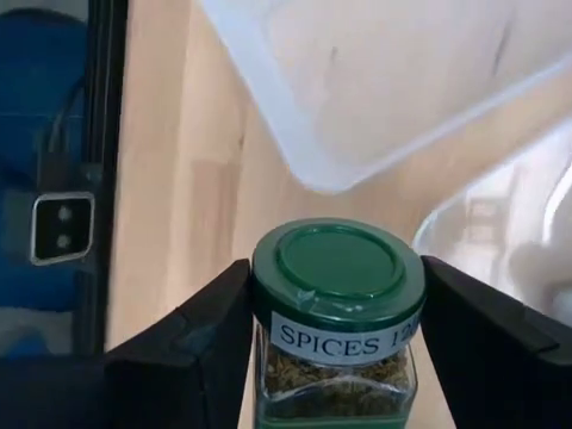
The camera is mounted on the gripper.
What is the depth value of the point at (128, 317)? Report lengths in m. 0.286 meters.
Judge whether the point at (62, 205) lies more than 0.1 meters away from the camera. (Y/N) Y.
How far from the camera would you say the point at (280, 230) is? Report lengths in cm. 10.7 centimeters.
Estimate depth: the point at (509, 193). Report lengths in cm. 20.3 centimeters.
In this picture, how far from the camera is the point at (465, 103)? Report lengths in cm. 20.3 centimeters.
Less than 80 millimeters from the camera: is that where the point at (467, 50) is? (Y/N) N.
